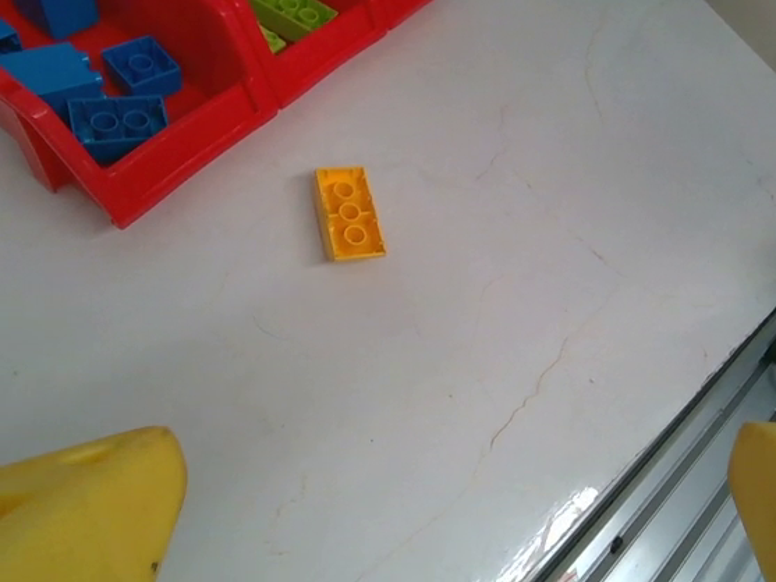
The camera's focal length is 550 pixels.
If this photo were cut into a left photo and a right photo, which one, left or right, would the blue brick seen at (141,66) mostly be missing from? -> Right.
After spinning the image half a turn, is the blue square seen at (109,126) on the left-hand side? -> No.
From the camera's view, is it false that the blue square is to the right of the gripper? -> Yes.
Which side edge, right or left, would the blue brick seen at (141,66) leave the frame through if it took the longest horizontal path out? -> Right.
